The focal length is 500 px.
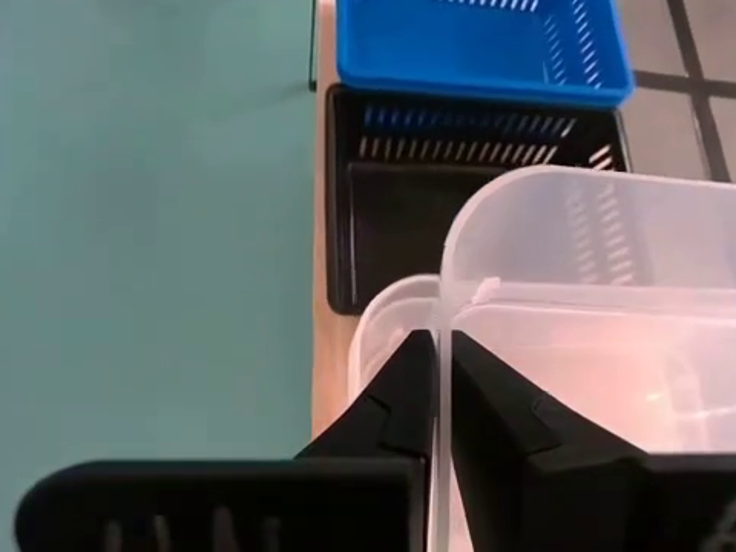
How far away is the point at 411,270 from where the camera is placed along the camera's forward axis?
0.282 metres

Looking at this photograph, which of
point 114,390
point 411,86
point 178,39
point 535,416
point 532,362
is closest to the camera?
point 535,416

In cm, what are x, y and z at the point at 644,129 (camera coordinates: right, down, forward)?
(91.8, -48.5, 158.7)

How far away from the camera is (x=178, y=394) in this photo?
38.5 cm

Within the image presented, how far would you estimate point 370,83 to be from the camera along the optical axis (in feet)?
0.828

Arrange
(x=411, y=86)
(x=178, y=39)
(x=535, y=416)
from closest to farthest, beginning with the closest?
(x=535, y=416) < (x=411, y=86) < (x=178, y=39)

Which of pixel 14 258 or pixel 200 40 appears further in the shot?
pixel 200 40

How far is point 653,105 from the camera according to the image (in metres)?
1.626

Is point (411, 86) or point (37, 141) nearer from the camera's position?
point (411, 86)

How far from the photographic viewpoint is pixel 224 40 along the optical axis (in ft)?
1.575

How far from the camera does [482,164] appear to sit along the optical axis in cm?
30.6

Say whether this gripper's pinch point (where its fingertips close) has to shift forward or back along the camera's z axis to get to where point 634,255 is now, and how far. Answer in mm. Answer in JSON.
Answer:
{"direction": "forward", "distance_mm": 50}

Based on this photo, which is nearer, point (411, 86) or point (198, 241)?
point (411, 86)

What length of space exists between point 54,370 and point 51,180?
0.509 ft

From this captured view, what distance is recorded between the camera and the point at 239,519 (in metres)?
0.036

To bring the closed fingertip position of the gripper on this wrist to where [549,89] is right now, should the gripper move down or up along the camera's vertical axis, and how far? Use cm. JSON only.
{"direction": "up", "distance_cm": 11.7}

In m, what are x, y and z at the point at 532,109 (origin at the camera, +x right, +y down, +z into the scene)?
(0.090, -0.091, 0.267)

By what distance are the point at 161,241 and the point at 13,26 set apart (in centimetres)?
24.0

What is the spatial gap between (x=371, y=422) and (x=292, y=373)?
34.5cm

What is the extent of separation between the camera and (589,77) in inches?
11.36

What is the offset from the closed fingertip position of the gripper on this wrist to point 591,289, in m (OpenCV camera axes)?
(0.058, -0.014, 0.057)

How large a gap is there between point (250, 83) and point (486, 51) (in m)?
0.239

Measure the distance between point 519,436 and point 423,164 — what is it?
0.846 ft

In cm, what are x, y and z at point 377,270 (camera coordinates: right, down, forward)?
(0.6, -0.3, 27.9)

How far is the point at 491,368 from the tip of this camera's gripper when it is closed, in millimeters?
26

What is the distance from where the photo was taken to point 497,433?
2.53 inches

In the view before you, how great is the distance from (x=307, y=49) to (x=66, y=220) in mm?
264
